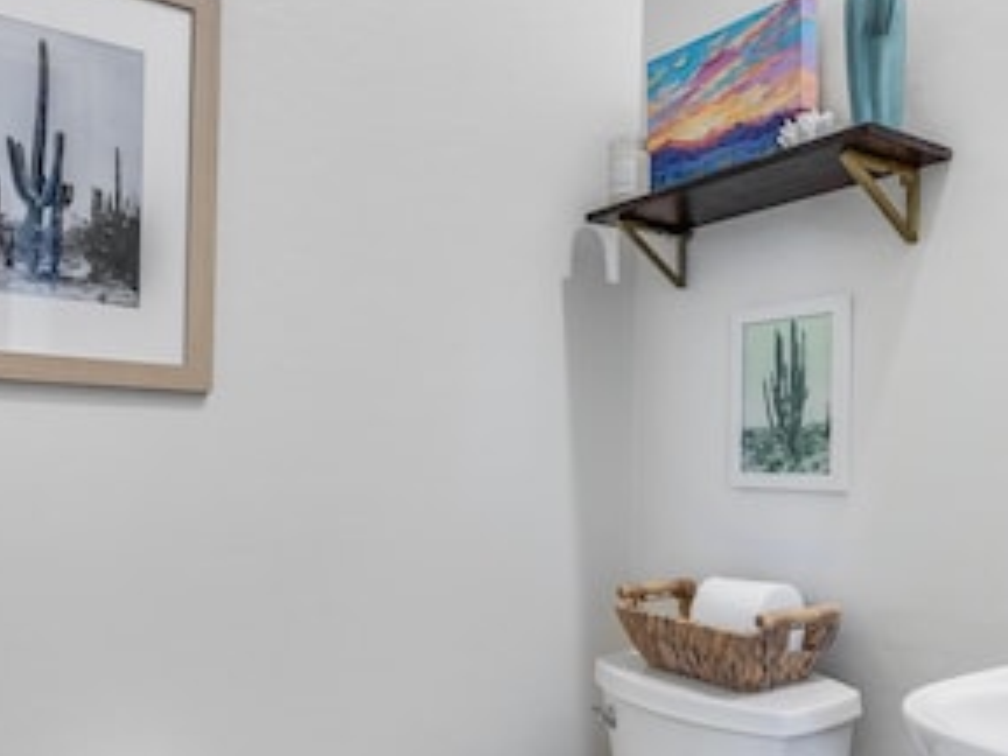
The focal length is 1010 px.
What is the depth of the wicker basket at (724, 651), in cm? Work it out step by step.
Edge pixels: (614, 602), (833, 645)
Physical size ≈ 31.4 cm
Size in the image = √((833 − 614)² + (645 − 602)²) = 223 px
Depth = focal length × physical size / size in the image = 1010 × 31.4 / 223 = 142.2 cm
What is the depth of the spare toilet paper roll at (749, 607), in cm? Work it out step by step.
Edge pixels: (692, 597), (801, 608)
Physical size ≈ 15.5 cm
Size in the image = √((801 − 692)² + (608 − 597)²) = 110 px
Depth = focal length × physical size / size in the image = 1010 × 15.5 / 110 = 142.3 cm
